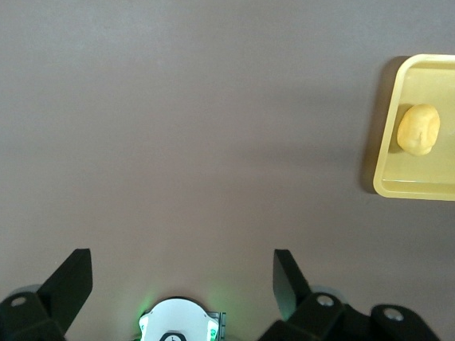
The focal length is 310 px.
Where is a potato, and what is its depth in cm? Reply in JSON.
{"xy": [420, 129], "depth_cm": 52.6}
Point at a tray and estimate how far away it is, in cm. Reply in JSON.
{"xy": [423, 189], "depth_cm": 58.2}
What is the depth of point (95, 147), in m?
0.61
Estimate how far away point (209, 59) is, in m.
0.55
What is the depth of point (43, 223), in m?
0.67
